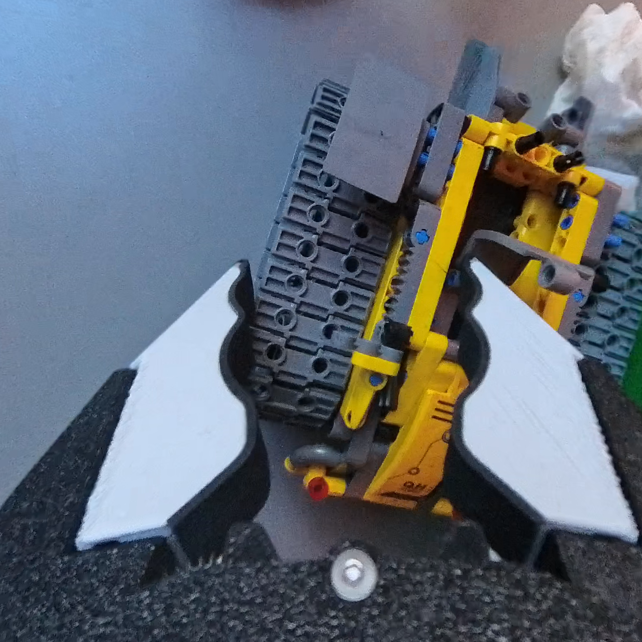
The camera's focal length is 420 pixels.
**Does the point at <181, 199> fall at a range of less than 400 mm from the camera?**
yes

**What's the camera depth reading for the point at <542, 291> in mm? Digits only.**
144

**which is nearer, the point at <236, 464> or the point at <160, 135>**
point at <236, 464>

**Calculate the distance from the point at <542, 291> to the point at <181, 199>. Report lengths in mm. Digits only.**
145

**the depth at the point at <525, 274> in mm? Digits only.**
145

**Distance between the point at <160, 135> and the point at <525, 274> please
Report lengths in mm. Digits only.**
151

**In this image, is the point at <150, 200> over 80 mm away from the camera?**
yes

